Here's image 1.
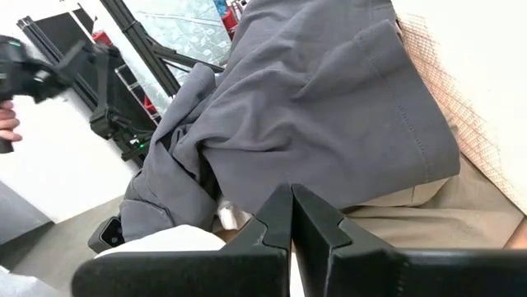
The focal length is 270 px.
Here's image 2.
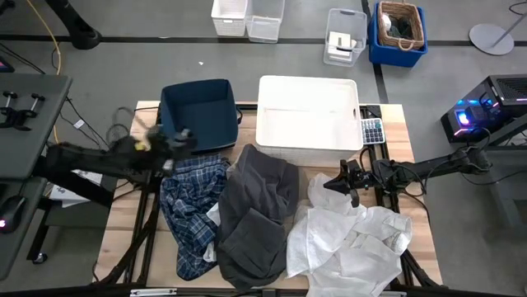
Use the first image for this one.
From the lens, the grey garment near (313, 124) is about 231 mm away.
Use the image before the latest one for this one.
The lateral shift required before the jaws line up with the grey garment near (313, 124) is 29 mm to the right.
